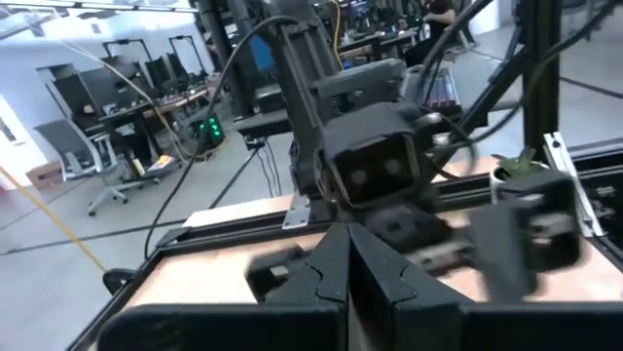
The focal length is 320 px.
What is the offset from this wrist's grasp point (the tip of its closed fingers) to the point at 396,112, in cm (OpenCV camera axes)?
(3.9, -5.8, 7.8)

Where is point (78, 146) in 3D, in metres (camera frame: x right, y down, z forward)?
(-2.813, -0.382, 3.725)

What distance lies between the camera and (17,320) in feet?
7.376

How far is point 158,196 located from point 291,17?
3.980 metres

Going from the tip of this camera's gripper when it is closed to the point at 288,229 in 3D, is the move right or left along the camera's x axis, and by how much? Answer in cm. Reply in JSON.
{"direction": "left", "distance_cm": 5.8}

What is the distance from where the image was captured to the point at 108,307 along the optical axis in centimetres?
54.4

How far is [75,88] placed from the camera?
4.140m

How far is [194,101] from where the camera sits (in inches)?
203.35

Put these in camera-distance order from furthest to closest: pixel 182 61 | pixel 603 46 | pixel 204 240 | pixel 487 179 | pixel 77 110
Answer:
1. pixel 182 61
2. pixel 77 110
3. pixel 603 46
4. pixel 204 240
5. pixel 487 179

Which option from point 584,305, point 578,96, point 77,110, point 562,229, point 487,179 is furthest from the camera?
point 77,110

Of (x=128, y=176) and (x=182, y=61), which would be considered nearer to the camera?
(x=128, y=176)

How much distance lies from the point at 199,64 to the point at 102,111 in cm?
175.5

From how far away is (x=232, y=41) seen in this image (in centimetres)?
96.3

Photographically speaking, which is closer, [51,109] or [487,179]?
[487,179]

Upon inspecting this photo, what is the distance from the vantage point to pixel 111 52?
4877 mm

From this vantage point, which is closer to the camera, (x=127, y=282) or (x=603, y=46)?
(x=127, y=282)

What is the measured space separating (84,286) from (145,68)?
362.3 cm

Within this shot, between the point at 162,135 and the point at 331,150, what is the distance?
17.315 feet

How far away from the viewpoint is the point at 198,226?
2.346 ft

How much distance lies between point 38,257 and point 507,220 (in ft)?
13.841

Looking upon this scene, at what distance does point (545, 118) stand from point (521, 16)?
5.90 inches

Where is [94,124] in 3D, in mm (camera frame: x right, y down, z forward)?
(-2831, -703, 4034)

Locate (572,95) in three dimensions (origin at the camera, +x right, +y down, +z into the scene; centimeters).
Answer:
(250.2, -80.8, 301.1)

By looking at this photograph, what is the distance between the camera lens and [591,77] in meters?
3.167

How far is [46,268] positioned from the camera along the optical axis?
9.403 feet

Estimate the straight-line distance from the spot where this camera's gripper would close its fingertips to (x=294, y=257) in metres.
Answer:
0.082

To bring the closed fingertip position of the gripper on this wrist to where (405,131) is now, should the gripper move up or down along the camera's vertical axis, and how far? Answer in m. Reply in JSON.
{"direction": "up", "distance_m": 0.045}
